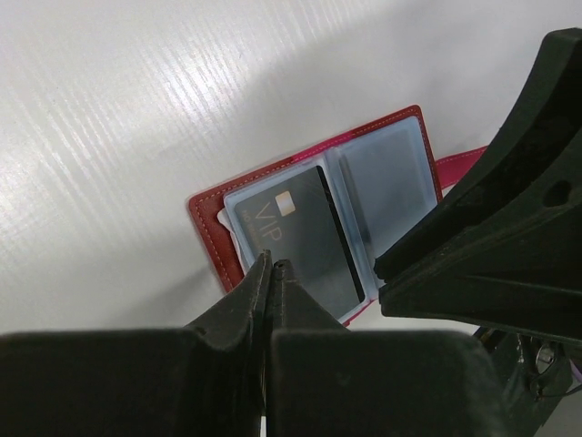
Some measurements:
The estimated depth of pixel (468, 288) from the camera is 13.9cm.
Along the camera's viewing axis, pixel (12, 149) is 13.1cm out.
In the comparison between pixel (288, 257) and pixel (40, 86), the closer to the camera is pixel (40, 86).
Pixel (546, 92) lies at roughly 12.6cm from the camera.
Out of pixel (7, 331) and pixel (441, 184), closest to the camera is pixel (7, 331).
